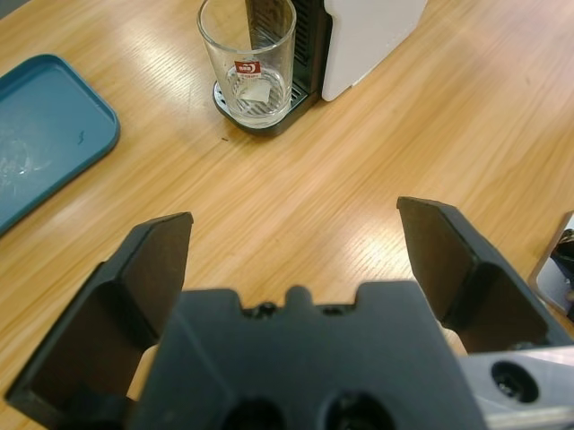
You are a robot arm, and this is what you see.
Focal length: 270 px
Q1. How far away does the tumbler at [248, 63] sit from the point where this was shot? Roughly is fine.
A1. 196 millimeters

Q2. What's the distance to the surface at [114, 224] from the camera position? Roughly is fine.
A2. 258 millimeters

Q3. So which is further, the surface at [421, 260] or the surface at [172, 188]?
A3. The surface at [172, 188]

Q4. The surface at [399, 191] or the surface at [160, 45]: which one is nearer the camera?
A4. The surface at [399, 191]

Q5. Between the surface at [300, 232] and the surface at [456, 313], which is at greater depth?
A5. The surface at [300, 232]

